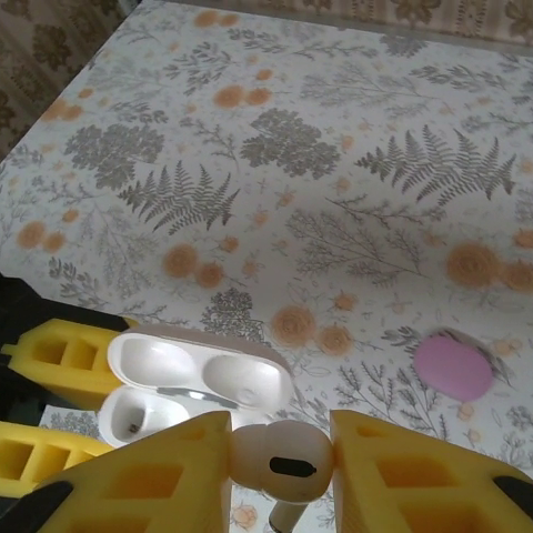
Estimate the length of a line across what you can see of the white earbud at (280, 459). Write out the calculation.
True size ≈ 1.8 cm
Endpoints: (251, 424), (314, 499)
Size in pixels = √((314 − 251)² + (499 − 424)²) = 98 px
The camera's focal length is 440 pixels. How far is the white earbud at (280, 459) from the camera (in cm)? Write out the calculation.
Depth = focal length × true size ÷ size in pixels = 440 × 1.8 ÷ 98 = 8.1 cm
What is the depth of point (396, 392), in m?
0.361
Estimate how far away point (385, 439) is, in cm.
7.5
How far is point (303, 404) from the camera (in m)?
0.374
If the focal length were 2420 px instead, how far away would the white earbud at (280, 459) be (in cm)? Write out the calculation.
Depth = focal length × true size ÷ size in pixels = 2420 × 1.8 ÷ 98 = 44.4 cm
